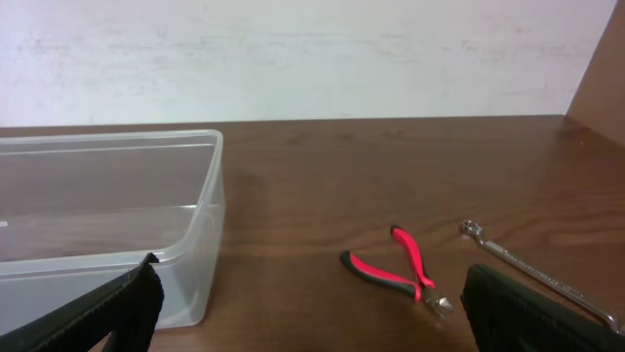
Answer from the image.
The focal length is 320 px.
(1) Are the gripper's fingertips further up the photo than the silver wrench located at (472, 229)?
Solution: nope
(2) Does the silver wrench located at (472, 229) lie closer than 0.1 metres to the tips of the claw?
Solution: nope
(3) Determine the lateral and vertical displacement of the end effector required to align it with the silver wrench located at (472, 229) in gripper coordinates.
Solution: right by 0.178 metres and down by 0.129 metres
